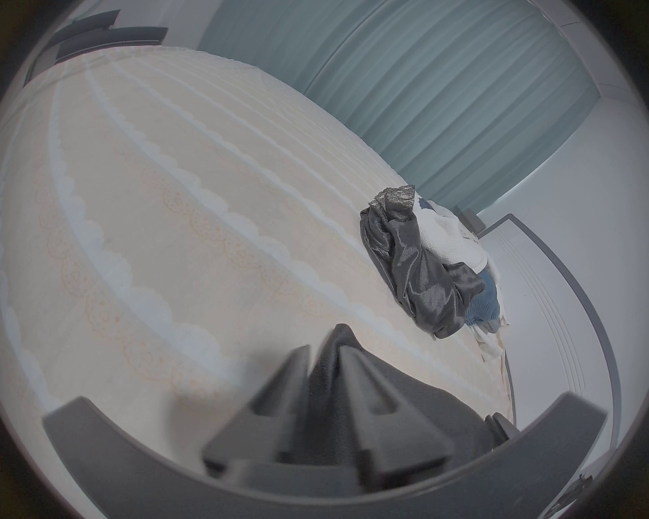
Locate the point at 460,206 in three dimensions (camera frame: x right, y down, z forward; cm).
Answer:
(117.6, -45.6, 123.4)

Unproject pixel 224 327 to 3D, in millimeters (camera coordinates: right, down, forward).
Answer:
(-50, 34, 78)

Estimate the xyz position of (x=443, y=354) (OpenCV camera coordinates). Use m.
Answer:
(0.162, 0.129, 0.192)

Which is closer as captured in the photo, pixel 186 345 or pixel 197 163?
pixel 186 345

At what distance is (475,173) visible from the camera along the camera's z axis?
101.3cm

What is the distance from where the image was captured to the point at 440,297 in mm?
175

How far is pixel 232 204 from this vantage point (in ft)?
0.393

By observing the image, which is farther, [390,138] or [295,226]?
[390,138]

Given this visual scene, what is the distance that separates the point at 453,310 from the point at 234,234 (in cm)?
22.8

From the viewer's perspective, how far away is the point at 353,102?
40.50 inches

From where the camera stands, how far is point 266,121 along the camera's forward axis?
0.246 meters

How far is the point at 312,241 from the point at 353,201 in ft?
0.450

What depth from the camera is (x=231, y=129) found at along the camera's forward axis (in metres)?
0.172

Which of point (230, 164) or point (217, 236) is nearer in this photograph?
point (217, 236)

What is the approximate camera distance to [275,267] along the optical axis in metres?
0.115

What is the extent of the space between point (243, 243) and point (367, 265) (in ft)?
0.411

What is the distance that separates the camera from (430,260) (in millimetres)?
200

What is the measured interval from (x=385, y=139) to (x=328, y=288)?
1.426m

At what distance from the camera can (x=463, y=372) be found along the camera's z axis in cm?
20.8

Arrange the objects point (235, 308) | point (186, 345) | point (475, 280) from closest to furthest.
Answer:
point (186, 345) → point (235, 308) → point (475, 280)

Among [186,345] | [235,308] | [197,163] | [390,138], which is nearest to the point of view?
[186,345]

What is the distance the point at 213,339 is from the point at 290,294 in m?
0.054

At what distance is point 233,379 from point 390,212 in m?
0.229
